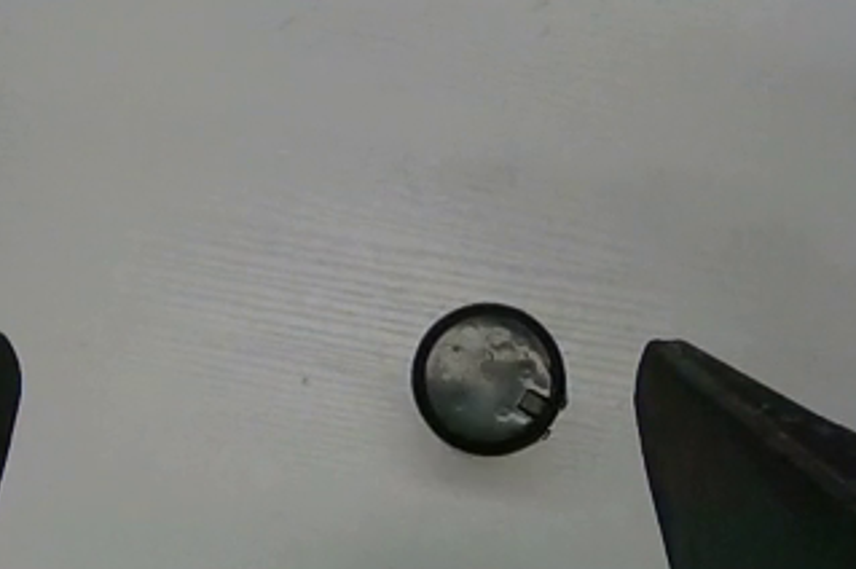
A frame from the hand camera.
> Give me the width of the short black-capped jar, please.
about 0.040 metres
